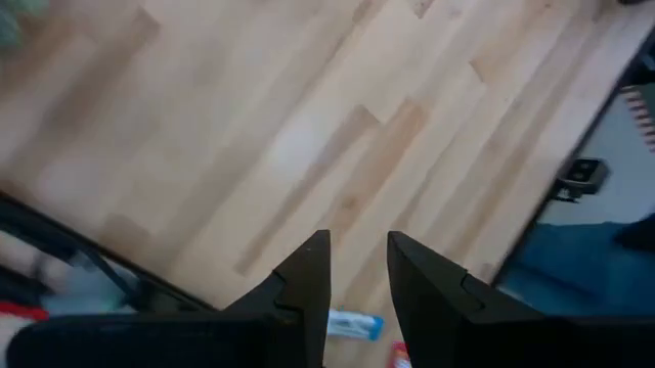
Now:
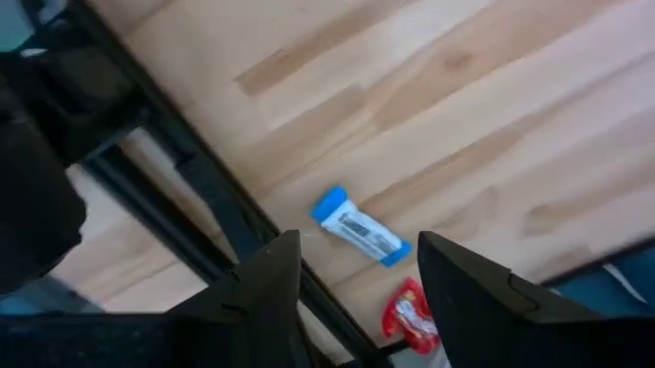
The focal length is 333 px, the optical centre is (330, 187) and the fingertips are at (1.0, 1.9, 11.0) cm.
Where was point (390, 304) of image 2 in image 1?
[390, 364]
